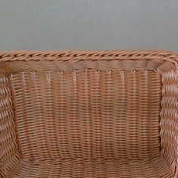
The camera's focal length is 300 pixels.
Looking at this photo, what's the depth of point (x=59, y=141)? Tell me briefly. The depth is 57.8 cm.
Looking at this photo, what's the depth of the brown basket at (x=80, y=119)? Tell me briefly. It's roughly 56.5 cm from the lens.
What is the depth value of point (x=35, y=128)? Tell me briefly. Its depth is about 57.8 cm.
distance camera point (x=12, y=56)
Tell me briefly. Somewhere near 50.1 cm.
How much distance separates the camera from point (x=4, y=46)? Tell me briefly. Depth: 56.1 cm.
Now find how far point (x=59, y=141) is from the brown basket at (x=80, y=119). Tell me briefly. ~6.1 cm
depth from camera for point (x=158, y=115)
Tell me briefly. The depth is 54.5 cm.
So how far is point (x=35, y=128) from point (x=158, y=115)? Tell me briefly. Estimated: 23.2 cm.
